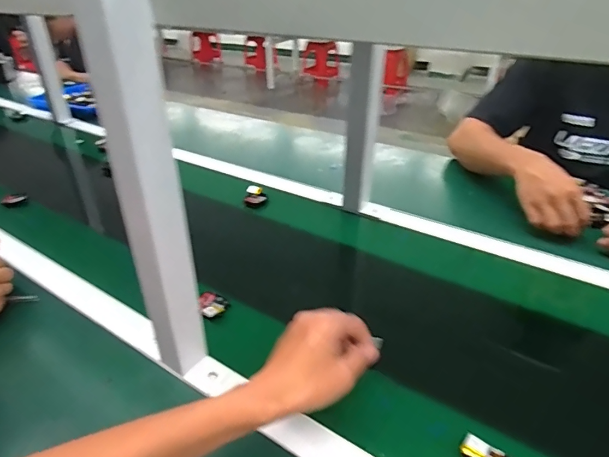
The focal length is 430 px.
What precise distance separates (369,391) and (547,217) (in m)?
0.446

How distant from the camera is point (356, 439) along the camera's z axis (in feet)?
1.403

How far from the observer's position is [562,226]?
698mm

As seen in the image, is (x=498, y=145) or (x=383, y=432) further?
(x=498, y=145)

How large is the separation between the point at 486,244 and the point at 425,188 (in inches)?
9.90

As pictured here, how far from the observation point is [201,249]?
0.767 metres

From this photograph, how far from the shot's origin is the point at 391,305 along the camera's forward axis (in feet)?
2.882

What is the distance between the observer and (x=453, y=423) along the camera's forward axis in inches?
17.04

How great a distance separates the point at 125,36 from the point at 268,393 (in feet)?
0.977

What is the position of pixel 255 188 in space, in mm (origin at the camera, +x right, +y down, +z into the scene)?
(-95, -78, 836)

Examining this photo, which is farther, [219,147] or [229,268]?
[219,147]

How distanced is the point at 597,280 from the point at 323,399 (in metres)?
0.473

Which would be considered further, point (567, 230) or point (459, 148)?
point (459, 148)

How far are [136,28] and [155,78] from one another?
3.8 centimetres

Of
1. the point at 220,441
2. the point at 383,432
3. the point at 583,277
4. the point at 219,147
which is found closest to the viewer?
the point at 220,441

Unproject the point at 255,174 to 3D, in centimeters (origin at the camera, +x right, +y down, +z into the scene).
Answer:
(-10.0, -10.9, 87.7)

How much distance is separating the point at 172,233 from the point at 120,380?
31.3 cm

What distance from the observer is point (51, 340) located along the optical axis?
23.09 inches

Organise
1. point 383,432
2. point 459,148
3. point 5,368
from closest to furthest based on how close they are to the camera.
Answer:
point 383,432
point 5,368
point 459,148

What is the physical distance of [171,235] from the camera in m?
0.403

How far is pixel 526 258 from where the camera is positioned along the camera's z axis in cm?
69.0

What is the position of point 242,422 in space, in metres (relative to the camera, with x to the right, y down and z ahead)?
(-0.050, 0.156, 0.346)

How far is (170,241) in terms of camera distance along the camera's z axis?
1.331 ft
